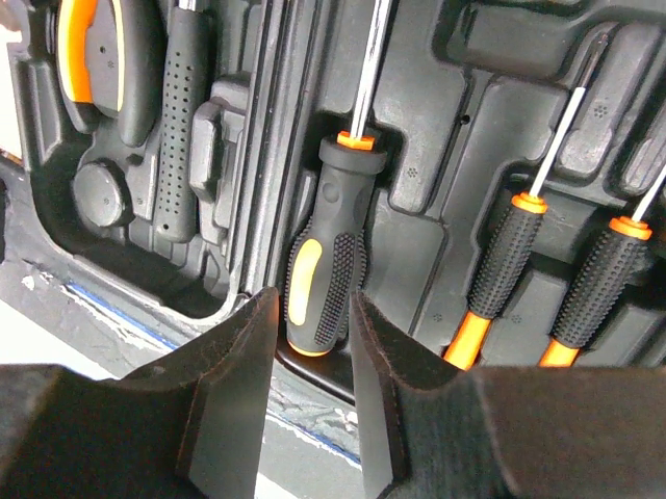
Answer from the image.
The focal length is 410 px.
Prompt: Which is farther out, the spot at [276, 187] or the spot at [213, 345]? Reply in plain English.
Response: The farther one is the spot at [276, 187].

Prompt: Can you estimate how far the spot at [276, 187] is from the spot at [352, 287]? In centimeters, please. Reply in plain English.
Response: Estimated: 5.1 cm.

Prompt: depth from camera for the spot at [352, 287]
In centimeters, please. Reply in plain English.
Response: 16.6 cm or so.

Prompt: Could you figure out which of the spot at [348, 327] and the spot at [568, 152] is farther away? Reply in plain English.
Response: It would be the spot at [348, 327].

